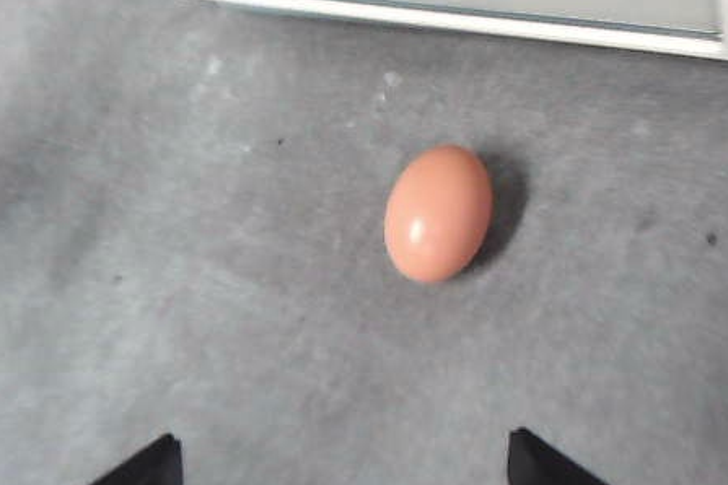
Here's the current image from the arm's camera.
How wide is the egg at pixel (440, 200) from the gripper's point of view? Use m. about 0.043 metres
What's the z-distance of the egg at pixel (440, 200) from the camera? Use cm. about 29.3 centimetres
